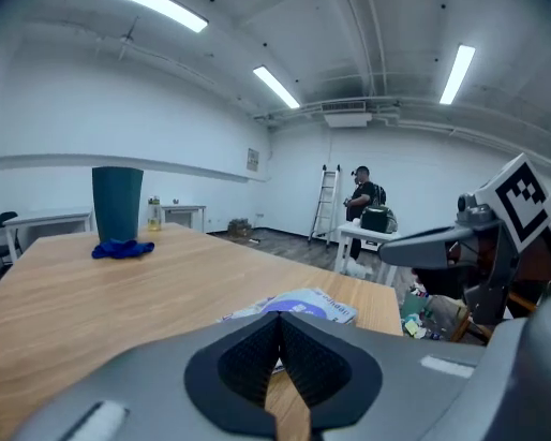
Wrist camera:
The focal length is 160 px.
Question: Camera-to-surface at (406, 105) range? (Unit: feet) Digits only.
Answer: 7.5

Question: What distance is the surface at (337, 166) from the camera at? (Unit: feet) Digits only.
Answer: 12.0

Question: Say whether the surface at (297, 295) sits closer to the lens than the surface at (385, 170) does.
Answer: yes

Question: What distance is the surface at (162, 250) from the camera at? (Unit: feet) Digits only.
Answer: 1.6

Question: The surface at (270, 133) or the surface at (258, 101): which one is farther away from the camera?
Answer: surface at (270, 133)

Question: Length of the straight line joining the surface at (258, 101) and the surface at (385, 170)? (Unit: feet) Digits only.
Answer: 10.8

